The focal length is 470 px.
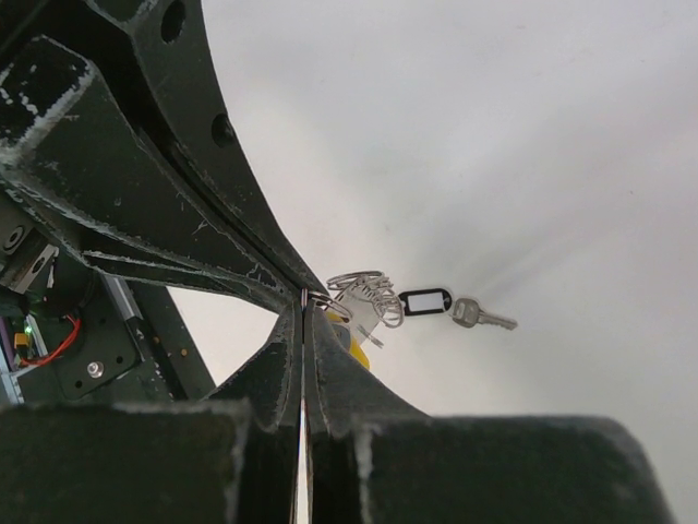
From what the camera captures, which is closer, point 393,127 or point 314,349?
point 314,349

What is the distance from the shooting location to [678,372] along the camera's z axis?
0.400 meters

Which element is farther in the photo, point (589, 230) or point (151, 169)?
point (589, 230)

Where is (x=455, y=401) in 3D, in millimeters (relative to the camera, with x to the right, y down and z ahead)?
(86, 114, 393)

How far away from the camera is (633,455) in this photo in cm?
3.3

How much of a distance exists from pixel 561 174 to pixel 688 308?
0.154 m

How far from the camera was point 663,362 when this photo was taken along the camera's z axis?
403 mm

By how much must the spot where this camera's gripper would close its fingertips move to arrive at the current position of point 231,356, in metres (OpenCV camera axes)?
(-0.088, 0.065, 0.255)

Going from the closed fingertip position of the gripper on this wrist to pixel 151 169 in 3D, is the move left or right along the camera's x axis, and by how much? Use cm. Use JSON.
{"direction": "left", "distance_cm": 2.7}

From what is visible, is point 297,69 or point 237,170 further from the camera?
point 297,69

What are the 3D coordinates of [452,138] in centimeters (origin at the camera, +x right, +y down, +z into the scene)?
(10.0, -12.1, 47.1)

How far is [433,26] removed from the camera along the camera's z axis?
51.5 centimetres

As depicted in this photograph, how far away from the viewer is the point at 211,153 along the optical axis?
0.111 metres

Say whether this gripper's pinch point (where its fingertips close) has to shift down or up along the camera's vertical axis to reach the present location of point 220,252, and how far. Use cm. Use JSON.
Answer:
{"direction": "up", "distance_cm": 1.9}

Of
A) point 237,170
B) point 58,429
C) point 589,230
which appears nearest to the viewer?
point 58,429

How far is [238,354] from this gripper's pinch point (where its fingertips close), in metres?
0.276

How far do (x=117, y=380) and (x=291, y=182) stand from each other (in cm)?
24.1

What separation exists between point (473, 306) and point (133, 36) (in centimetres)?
37.8

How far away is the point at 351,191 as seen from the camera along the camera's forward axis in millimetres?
453

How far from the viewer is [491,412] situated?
390 mm

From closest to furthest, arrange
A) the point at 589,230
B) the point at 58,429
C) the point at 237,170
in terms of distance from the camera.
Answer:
the point at 58,429
the point at 237,170
the point at 589,230

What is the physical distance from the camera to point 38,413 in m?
0.031

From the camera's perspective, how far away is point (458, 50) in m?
0.505

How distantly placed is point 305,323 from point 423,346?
297 millimetres

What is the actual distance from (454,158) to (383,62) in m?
0.134

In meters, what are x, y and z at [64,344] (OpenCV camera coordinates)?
(-0.249, 0.072, 0.390)

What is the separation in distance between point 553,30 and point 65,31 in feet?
1.804
